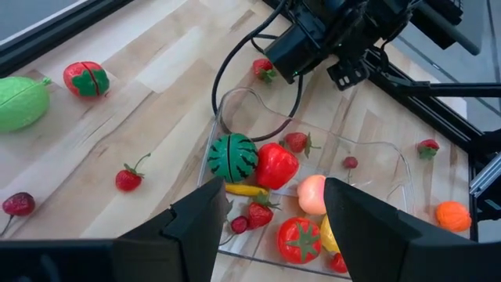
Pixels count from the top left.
**Question:** Which way in the image, up or down, should the robot move the red tomato at pixel [300, 239] to put it at the strawberry at pixel [297, 142]?
**Answer:** Up.

**Question:** is the red tomato at pixel [300, 239] more than 2 cm across
**Answer:** Yep.

**Question:** When the striped green melon is moved to the red tomato at pixel [300, 239], is the motion up or down in the image?
**Answer:** Down.

